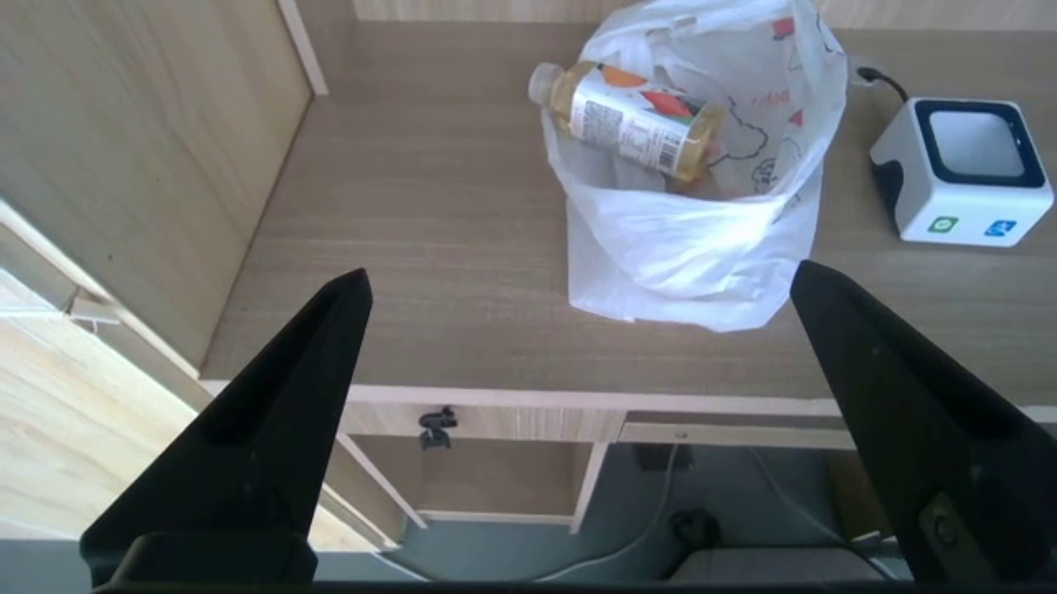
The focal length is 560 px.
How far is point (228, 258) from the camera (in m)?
0.42
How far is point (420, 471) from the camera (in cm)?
90.7
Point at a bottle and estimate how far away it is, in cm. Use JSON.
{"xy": [625, 114], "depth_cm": 45.6}
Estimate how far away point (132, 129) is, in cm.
32.0
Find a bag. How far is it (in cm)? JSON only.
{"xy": [681, 258], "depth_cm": 32.7}
